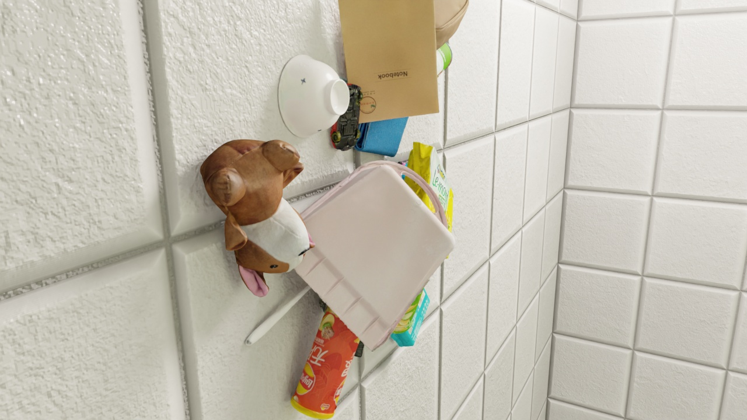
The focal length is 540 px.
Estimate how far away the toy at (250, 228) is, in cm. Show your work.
Edges: (215, 149), (266, 294)
Physical size ≈ 18.9 cm
Apparent size = √((266 − 215)² + (294 − 149)²) = 154 px
Depth = focal length × physical size / apparent size = 540 × 18.9 / 154 = 66.3 cm
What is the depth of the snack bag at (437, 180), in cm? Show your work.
Edges: (414, 141), (450, 231)
Physical size ≈ 18.9 cm
Apparent size = √((450 − 414)² + (231 − 141)²) = 97 px
Depth = focal length × physical size / apparent size = 540 × 18.9 / 97 = 105.2 cm
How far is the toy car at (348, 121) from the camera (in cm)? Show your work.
Edges: (355, 85), (340, 150)
Physical size ≈ 10.6 cm
Apparent size = √((355 − 340)² + (150 − 85)²) = 67 px
Depth = focal length × physical size / apparent size = 540 × 10.6 / 67 = 85.4 cm
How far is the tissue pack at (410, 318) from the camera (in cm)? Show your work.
Edges: (429, 297), (397, 344)
Physical size ≈ 12.0 cm
Apparent size = √((429 − 397)² + (344 − 297)²) = 57 px
Depth = focal length × physical size / apparent size = 540 × 12.0 / 57 = 113.7 cm
